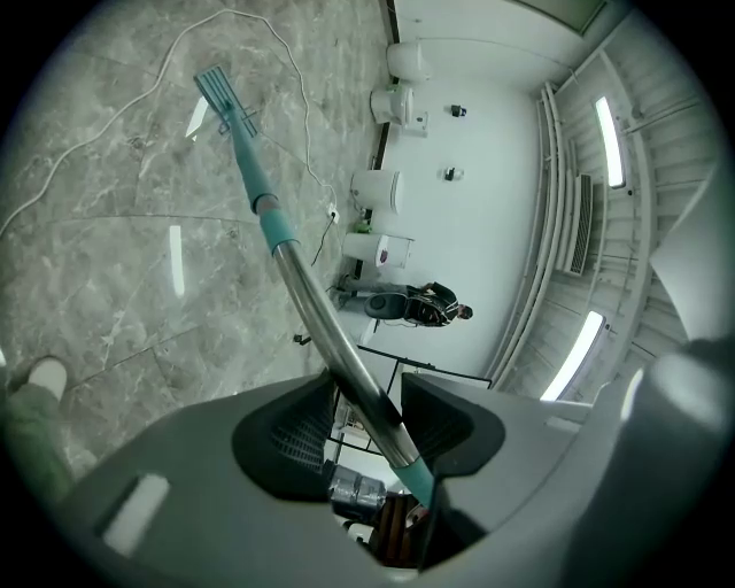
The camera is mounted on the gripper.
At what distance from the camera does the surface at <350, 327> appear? Estimated at 205.5 cm.
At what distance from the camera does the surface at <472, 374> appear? Estimated at 261.5 cm.
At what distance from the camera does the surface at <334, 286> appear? Estimated at 189.8 cm.
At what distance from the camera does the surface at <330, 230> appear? Estimated at 144.3 cm.
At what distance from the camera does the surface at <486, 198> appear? Estimated at 197.7 cm.
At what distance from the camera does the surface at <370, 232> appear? Estimated at 200.6 cm.
